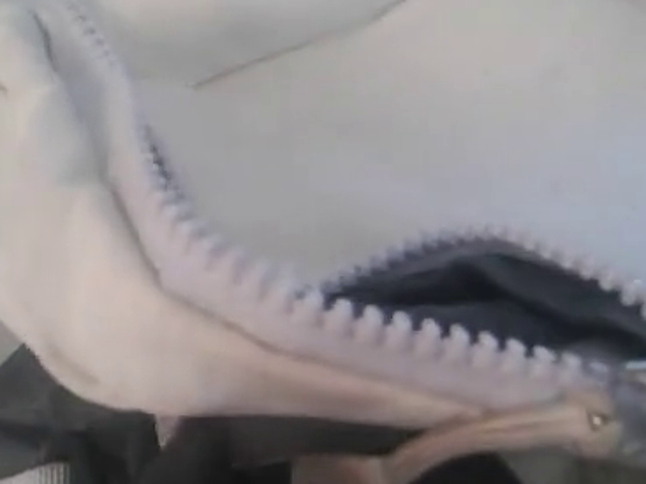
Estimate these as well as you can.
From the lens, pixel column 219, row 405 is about 113 millimeters away.
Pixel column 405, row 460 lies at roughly 101 millimeters from the camera.
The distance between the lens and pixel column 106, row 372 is 119 millimeters.
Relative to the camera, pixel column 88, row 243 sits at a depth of 125 millimeters.
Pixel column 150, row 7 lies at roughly 236 millimeters from the camera.
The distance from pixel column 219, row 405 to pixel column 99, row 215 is 35 millimeters.
